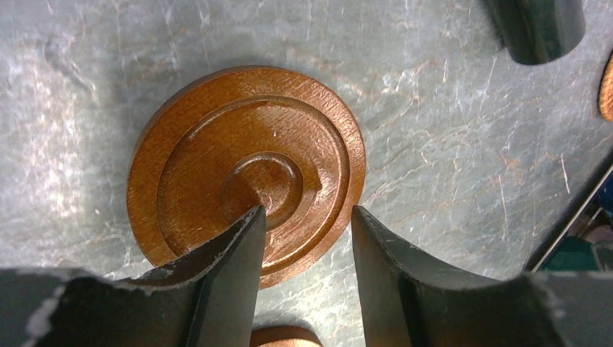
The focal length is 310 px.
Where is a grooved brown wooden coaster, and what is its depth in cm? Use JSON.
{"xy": [249, 142], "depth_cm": 12.9}
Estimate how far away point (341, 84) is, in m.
0.149
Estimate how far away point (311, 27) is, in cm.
13.2
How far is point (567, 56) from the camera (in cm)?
22.7
